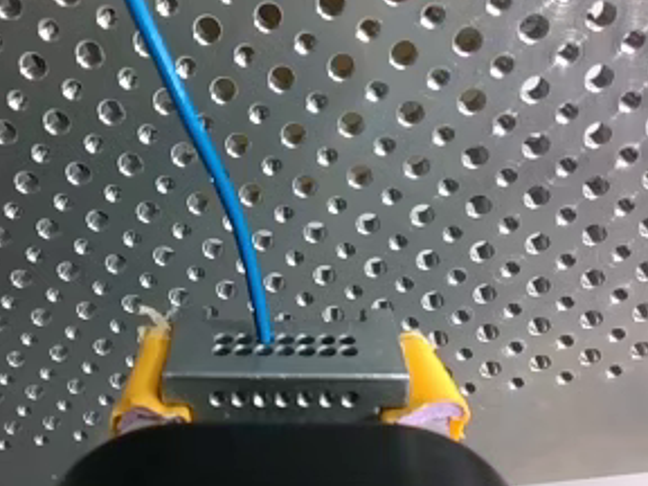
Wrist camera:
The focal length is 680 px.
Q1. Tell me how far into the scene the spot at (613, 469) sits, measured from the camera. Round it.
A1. Around 0.33 m.

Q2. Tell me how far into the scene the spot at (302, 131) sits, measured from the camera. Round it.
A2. Around 0.24 m.

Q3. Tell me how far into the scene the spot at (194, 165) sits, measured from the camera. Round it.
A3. Around 0.24 m.

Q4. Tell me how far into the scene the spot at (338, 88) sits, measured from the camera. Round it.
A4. Around 0.23 m.

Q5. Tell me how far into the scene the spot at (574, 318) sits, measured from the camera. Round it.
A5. Around 0.28 m.

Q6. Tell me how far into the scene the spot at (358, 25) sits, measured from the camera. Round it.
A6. Around 0.22 m.

